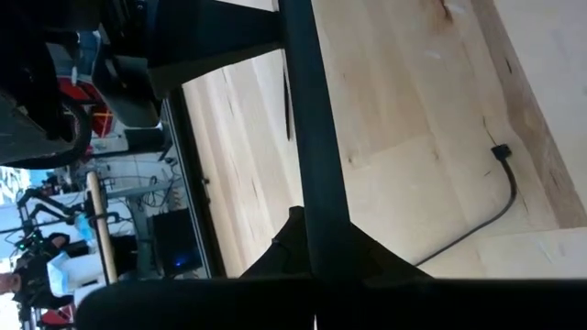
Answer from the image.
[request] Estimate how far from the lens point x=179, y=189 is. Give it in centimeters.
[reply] Close to 272.9 cm.
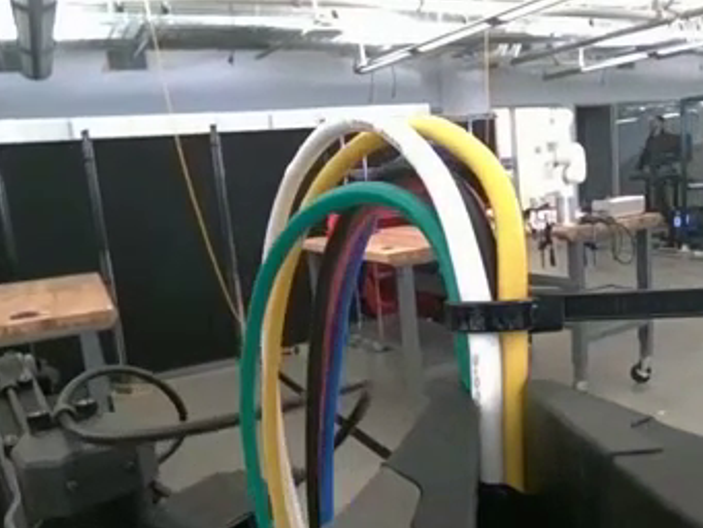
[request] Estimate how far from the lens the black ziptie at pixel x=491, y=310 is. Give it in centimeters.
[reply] Close to 9.2 cm.
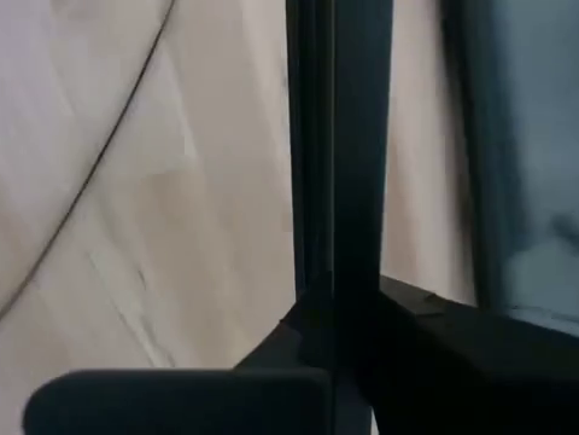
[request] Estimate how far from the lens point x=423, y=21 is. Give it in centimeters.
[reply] Close to 25.1 cm.
